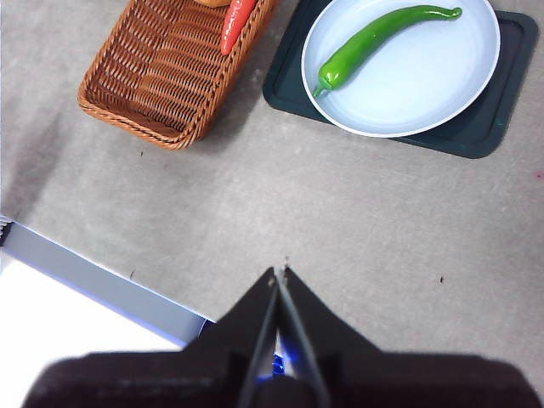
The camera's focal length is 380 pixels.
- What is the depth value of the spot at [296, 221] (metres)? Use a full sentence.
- In this image, the depth of the spot at [296, 221] is roughly 0.42 metres.
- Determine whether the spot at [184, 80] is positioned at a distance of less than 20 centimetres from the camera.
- no
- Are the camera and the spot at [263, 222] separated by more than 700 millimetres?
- no
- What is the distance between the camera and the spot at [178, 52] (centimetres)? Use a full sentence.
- The camera sees the spot at [178, 52] at a depth of 52 centimetres.
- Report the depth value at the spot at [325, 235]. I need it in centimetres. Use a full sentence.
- The range from the camera to the spot at [325, 235] is 41 centimetres.
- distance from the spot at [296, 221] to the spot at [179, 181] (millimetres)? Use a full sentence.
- The distance of the spot at [296, 221] from the spot at [179, 181] is about 162 millimetres.
